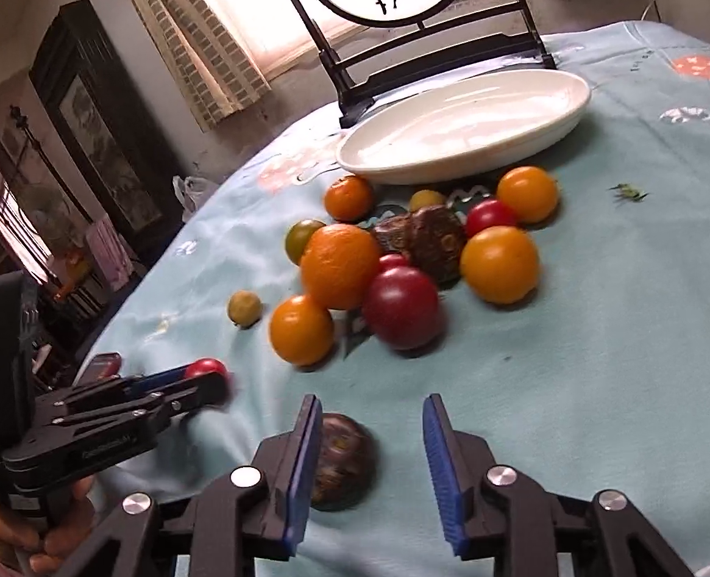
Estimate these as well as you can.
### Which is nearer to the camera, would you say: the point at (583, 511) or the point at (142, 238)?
point at (583, 511)

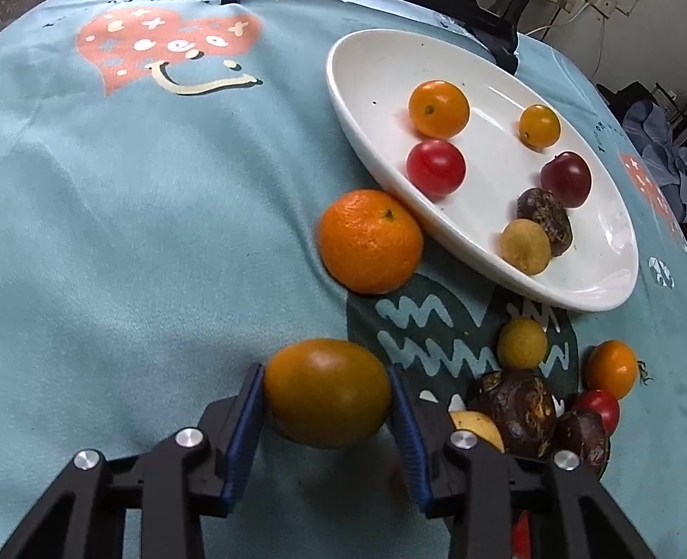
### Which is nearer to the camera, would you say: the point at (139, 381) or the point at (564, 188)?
point at (139, 381)

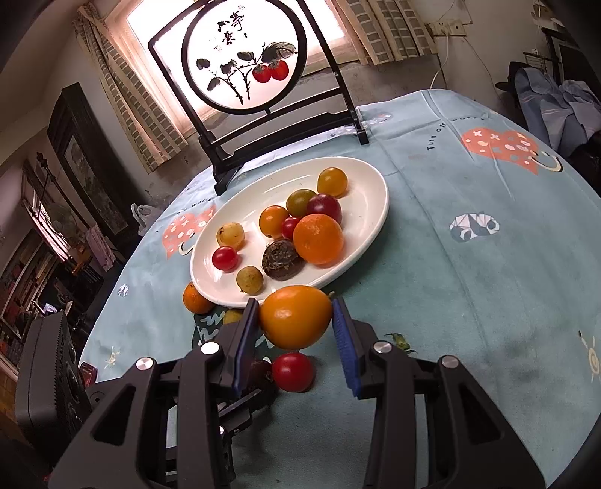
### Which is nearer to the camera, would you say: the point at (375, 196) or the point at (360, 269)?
point at (360, 269)

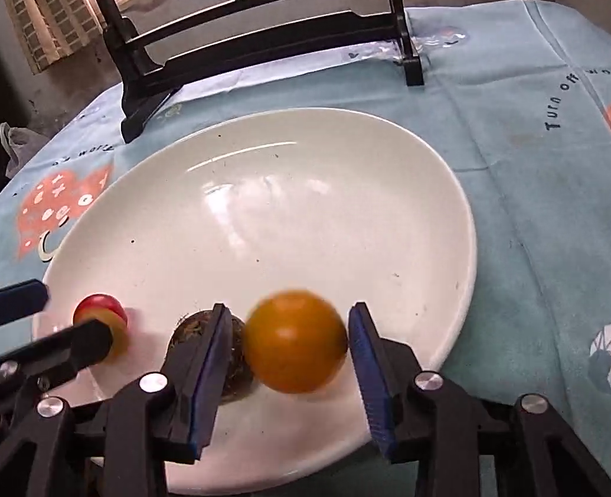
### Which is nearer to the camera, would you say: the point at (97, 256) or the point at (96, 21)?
point at (97, 256)

